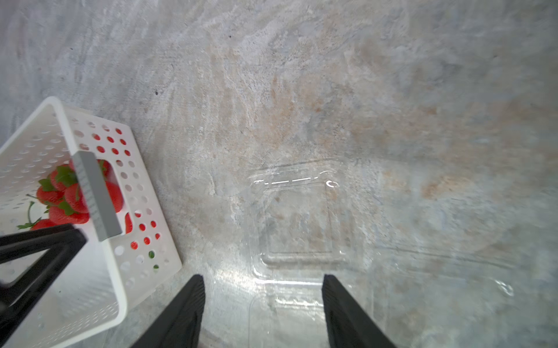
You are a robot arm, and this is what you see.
[request] how far the white basket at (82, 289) from gripper fingers
(in centimetres) No need to be exact. Write numbers in words.
[reply] Thirty-seven centimetres.
